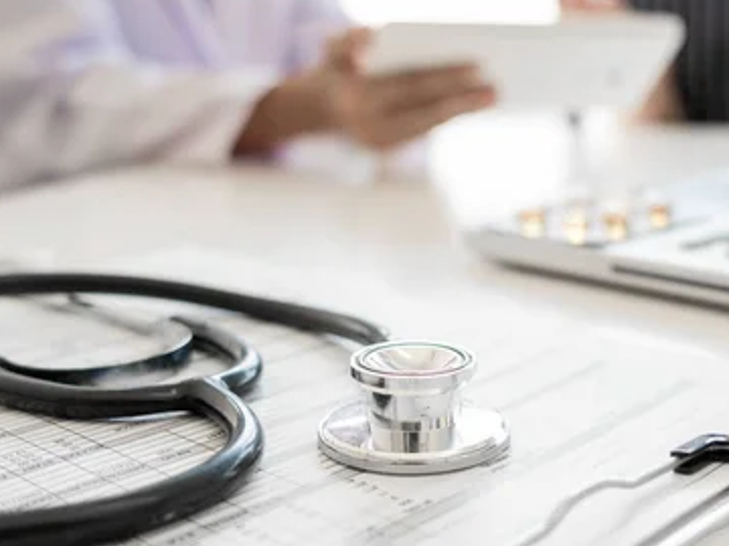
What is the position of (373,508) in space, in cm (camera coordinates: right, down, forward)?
(0, 6, 28)

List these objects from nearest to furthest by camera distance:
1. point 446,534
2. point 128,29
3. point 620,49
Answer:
point 446,534
point 620,49
point 128,29

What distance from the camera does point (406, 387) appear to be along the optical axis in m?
0.29

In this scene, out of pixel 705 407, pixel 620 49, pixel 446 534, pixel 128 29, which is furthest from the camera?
pixel 128 29

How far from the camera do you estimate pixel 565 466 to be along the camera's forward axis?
30cm

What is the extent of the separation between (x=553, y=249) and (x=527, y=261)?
0.7 inches

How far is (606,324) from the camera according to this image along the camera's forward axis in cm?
48

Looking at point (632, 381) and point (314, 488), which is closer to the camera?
point (314, 488)

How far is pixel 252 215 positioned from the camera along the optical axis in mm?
748

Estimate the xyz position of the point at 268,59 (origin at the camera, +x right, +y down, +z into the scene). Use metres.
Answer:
(-0.11, -0.25, 1.31)

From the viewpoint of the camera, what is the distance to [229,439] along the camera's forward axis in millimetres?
298

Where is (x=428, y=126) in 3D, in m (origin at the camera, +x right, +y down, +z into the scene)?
(0.05, -0.12, 0.93)

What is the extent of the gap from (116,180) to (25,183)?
0.53 feet

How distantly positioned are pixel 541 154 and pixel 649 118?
21.8 inches

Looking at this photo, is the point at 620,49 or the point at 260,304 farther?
the point at 620,49

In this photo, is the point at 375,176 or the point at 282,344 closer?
the point at 282,344

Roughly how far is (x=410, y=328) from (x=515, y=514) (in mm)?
186

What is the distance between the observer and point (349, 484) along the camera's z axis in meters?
0.29

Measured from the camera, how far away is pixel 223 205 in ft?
2.59

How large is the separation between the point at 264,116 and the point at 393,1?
1.64 metres

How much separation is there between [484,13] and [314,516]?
231cm

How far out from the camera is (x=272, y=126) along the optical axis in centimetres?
99

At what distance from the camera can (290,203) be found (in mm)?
791
